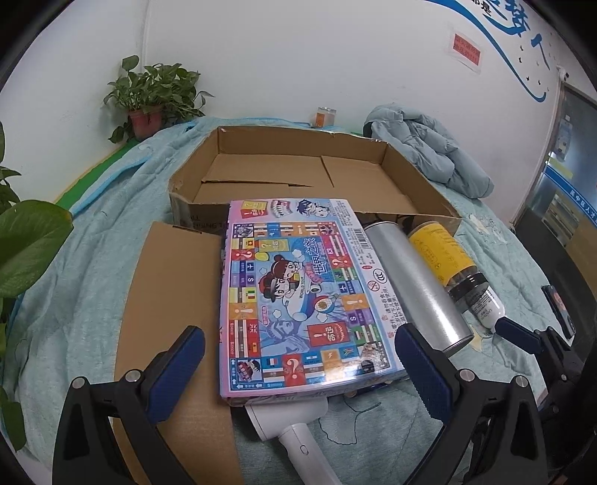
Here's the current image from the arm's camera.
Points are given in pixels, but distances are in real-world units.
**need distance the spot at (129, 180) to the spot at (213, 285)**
about 39.9 centimeters

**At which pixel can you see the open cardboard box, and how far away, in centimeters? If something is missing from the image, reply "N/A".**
(298, 164), 51.2 centimeters

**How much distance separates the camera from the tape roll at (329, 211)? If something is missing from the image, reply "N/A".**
N/A

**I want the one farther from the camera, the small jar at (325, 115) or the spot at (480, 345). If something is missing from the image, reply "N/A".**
the small jar at (325, 115)

